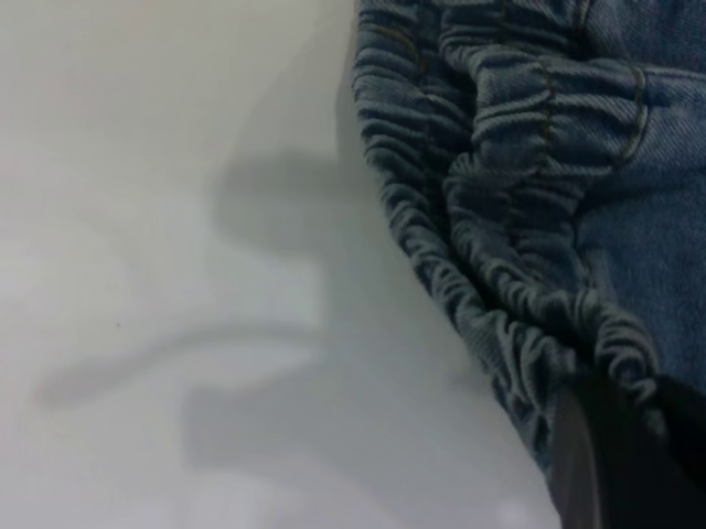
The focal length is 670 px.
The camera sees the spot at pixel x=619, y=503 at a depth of 8.5cm.
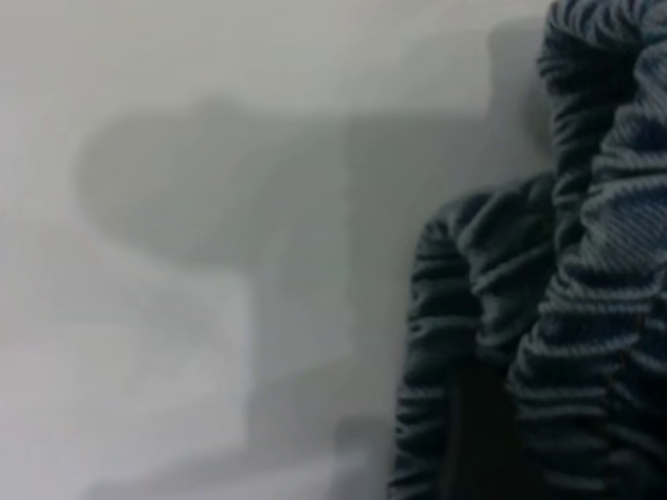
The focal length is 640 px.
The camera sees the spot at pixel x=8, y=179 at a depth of 19.7cm.
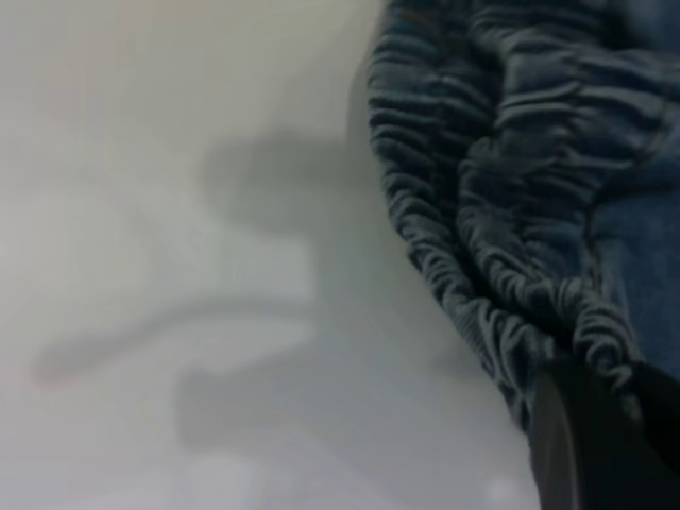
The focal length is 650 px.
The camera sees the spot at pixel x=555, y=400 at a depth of 11.2cm.
